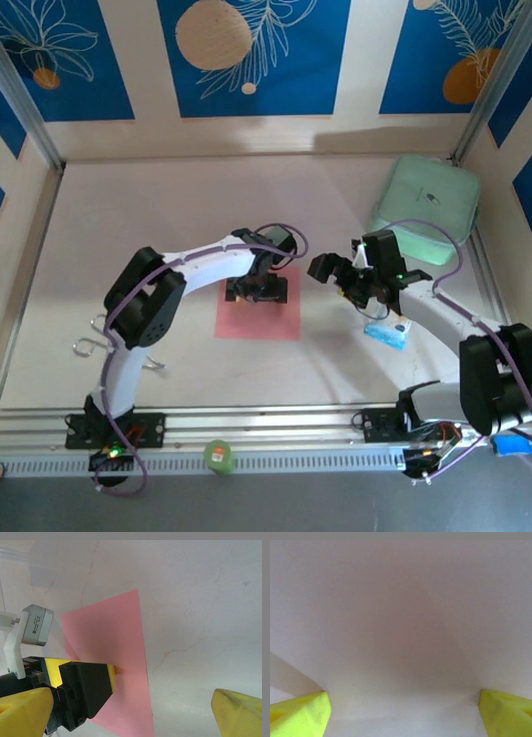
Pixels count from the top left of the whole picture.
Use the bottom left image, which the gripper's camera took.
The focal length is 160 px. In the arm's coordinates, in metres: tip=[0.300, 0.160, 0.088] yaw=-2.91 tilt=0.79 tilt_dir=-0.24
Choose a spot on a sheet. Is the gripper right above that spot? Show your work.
Sheet: pixel (110, 634)
Going straight down, the gripper lands at: (187, 666)
Offset right in the image ≈ -0.108 m
Offset up in the image ≈ 0.022 m
Image right, in the arm's axes = (cos(yaw), sin(yaw)) = (cos(-2.91), sin(-2.91)) = (-0.973, -0.230)
Image up, in the arm's axes = (-sin(yaw), cos(yaw)) = (0.230, -0.973)
Move = offset right × image right + offset up × image up = -0.108 × (-0.973, -0.230) + 0.022 × (0.230, -0.973) = (0.110, 0.003) m
Goal = tip + move = (0.300, 0.160) + (0.110, 0.003) = (0.410, 0.163) m
Length of the move = √(0.110² + 0.003²) = 0.110 m
Lined up (within 0.02 m)? 0.110 ≥ 0.02, so no
